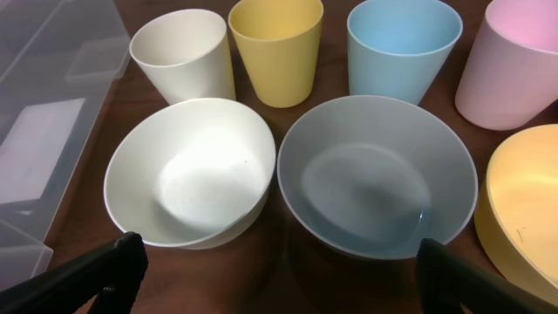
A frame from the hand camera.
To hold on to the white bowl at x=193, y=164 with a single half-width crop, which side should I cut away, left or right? right
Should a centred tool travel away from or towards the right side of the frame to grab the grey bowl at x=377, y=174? towards
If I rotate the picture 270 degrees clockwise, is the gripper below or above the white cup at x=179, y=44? above
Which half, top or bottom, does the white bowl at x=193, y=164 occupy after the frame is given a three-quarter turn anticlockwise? top
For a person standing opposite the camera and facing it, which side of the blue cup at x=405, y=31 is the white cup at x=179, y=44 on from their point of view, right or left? right
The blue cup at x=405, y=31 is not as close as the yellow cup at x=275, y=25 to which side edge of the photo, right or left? left
